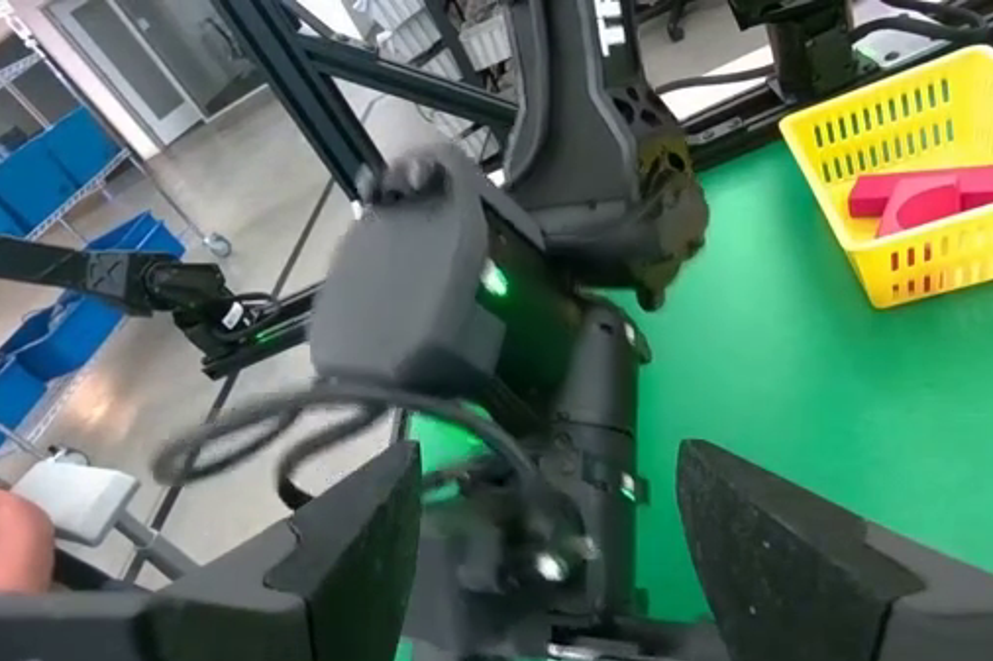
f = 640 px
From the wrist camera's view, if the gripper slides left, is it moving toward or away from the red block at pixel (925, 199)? away from
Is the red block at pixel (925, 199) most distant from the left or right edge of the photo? left
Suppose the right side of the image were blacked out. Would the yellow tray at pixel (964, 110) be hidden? yes
